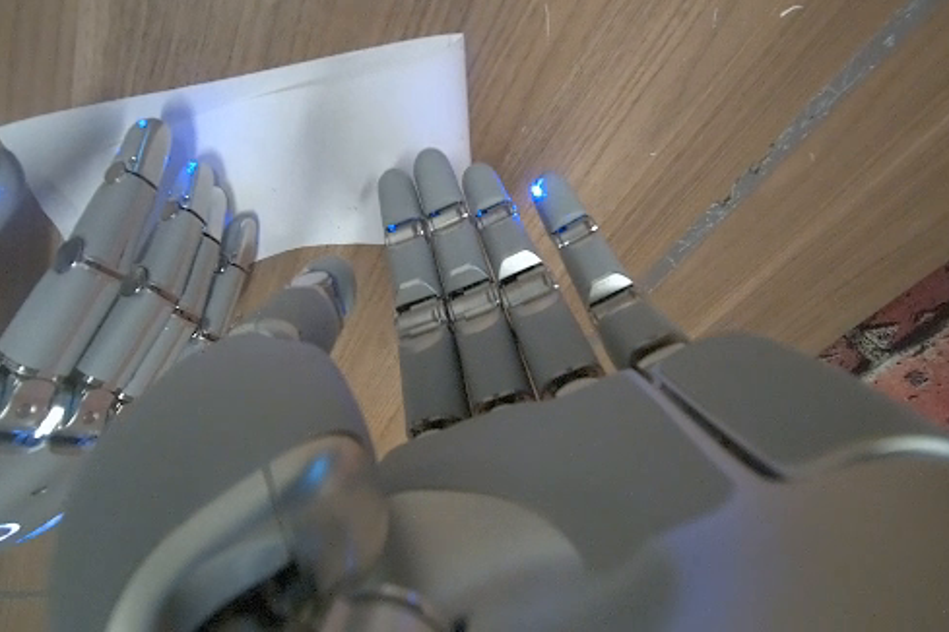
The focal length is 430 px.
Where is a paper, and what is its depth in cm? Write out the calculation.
Pixel: (299, 128)
Endpoints: (228, 81), (264, 256)
Apparent span = √((264 - 228)² + (256 - 81)²) = 179 px
True span ≈ 8.8 cm
Depth = focal length × true span / apparent span = 430 × 8.8 / 179 = 21.1 cm
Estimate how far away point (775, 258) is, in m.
0.337
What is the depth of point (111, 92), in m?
0.189
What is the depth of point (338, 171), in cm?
22.9
